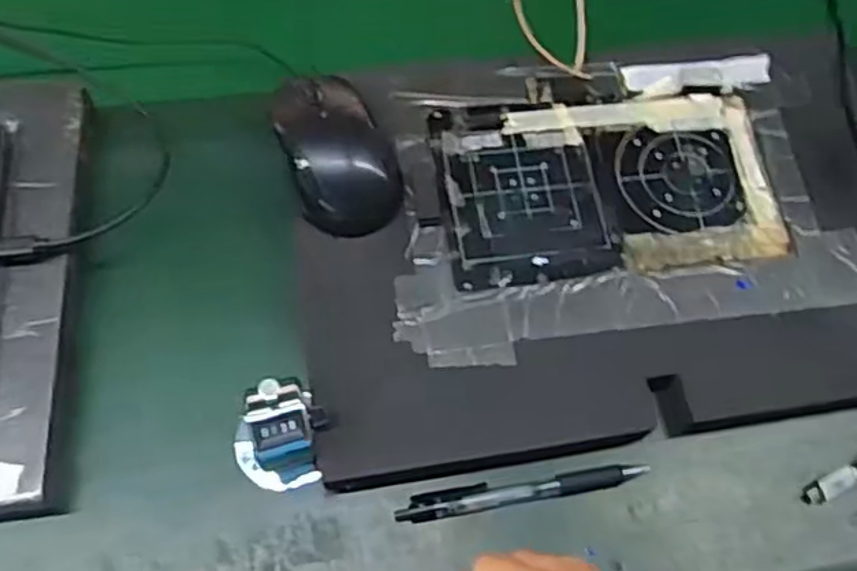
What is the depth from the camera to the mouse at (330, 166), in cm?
49.0
